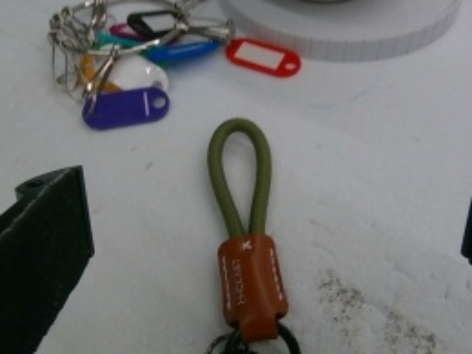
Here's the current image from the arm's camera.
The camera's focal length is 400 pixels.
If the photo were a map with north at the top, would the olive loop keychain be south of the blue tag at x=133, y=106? Yes
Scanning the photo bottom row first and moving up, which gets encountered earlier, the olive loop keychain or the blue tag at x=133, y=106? The olive loop keychain
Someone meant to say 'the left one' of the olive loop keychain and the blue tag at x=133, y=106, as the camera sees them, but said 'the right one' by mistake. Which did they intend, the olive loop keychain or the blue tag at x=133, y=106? The blue tag
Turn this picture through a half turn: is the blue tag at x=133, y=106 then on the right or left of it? Right
